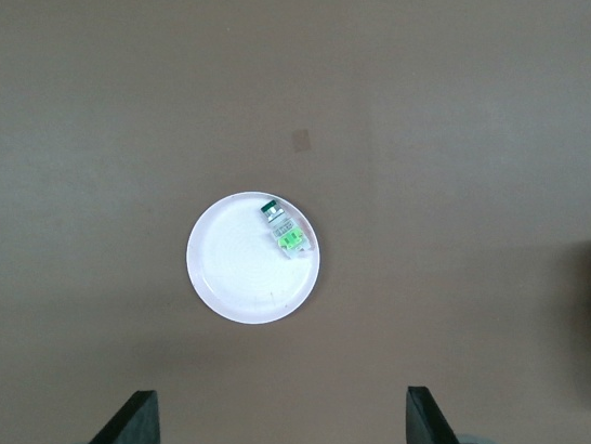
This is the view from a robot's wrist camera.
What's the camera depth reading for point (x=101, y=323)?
Somewhere near 24.1 inches.
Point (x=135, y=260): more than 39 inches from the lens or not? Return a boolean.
false
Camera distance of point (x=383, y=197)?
That's 23.3 inches.
